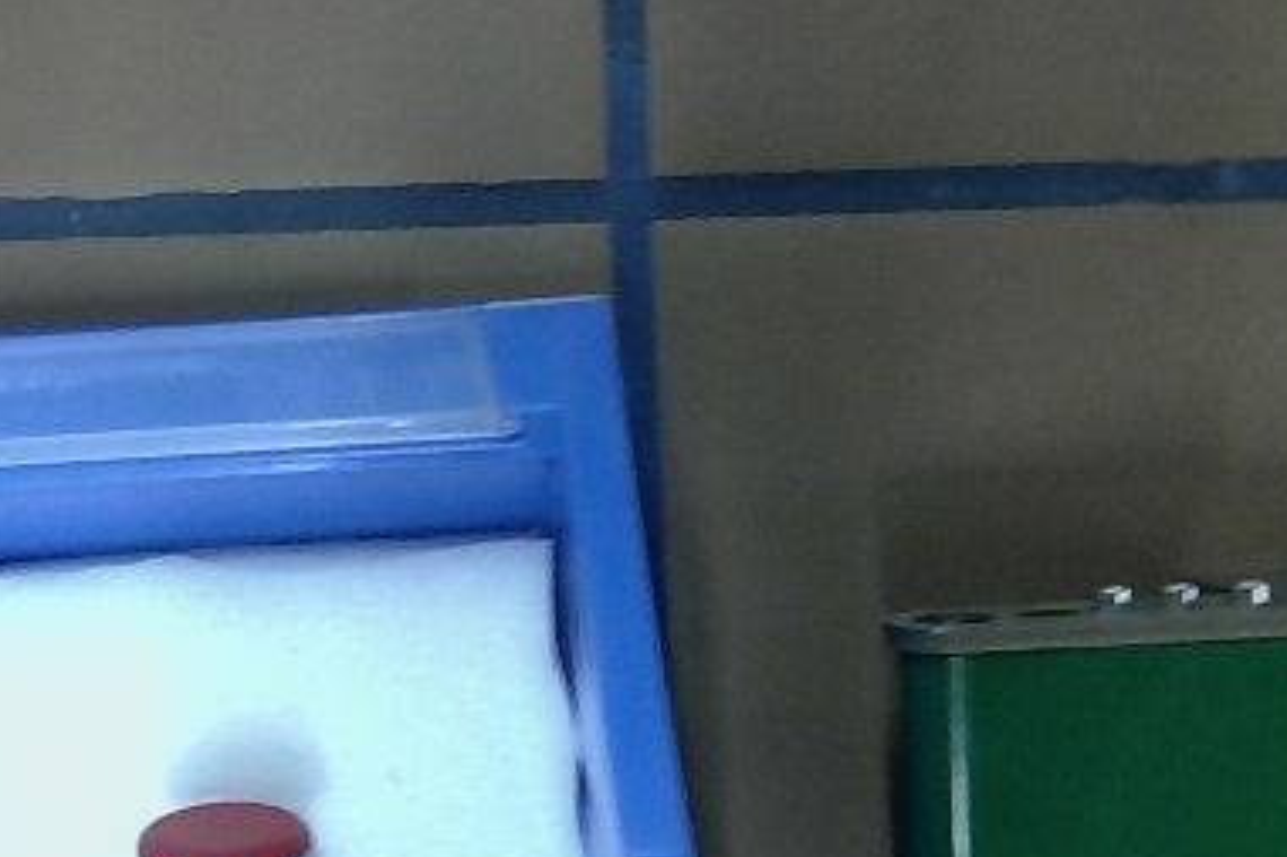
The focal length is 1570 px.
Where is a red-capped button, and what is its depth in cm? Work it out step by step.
Location: (225, 848)
Edge pixels: (140, 850), (306, 850)
Apparent size = 306 - 140 = 166 px
True size ≈ 3.6 cm
Distance = focal length · true size / apparent size = 1570 · 3.6 / 166 = 34.0 cm
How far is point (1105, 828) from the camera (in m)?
0.334
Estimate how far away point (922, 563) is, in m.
0.389
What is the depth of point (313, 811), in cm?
35.9
